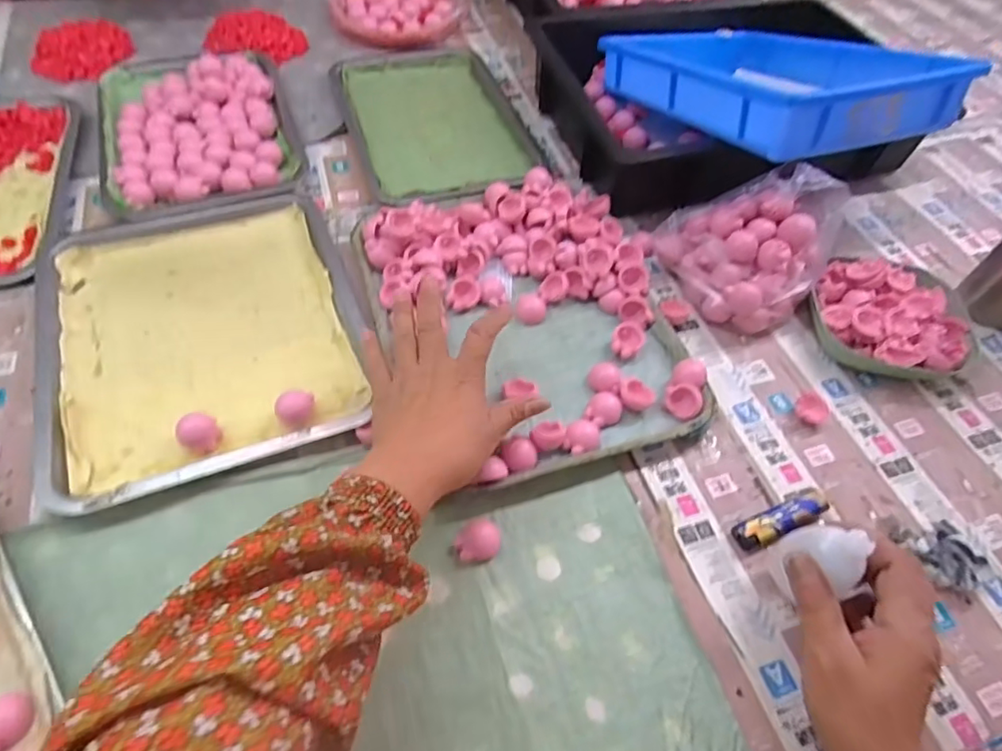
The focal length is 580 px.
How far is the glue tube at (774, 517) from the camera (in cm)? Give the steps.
Edge pixels: (736, 542), (824, 498)
Physical size ≈ 7.6 cm
Size in the image = √((824 - 736)² + (542 - 498)²) = 98 px
Distance = focal length · physical size / size in the image = 580 · 7.6 / 98 = 45.0 cm
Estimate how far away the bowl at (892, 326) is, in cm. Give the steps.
Edge pixels: (811, 319), (968, 319)
Physical size ≈ 15.1 cm
Size in the image = 968 - 811 = 157 px
Distance = focal length · physical size / size in the image = 580 · 15.1 / 157 = 55.8 cm
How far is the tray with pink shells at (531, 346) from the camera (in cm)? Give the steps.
Edge pixels: (378, 328), (644, 254)
Physical size ≈ 25.9 cm
Size in the image = √((644 - 378)² + (328 - 254)²) = 276 px
Distance = focal length · physical size / size in the image = 580 · 25.9 / 276 = 54.4 cm
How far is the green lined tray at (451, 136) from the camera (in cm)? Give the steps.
Edge pixels: (408, 53), (462, 196)
Physical size ≈ 19.3 cm
Size in the image = √((462 - 408)² + (196 - 53)²) = 153 px
Distance = focal length · physical size / size in the image = 580 · 19.3 / 153 = 73.2 cm
